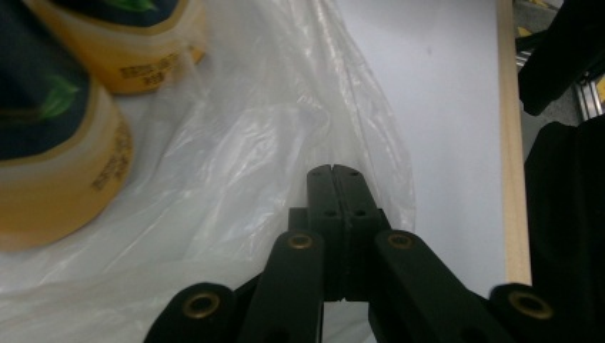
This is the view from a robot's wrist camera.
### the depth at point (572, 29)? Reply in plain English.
Looks like 32.0 cm.

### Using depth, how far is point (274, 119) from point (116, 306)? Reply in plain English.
About 7.3 cm apart.

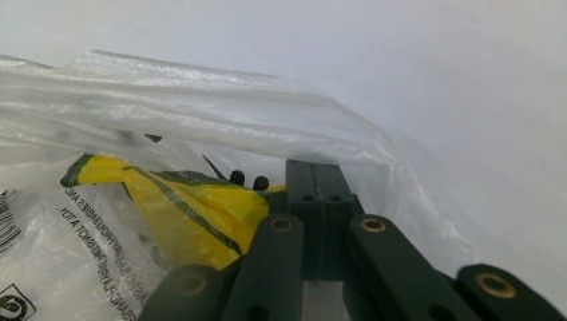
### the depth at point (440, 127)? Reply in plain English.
Looks like 13.9 cm.

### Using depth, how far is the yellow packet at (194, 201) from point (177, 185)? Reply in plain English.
About 1.2 cm apart.

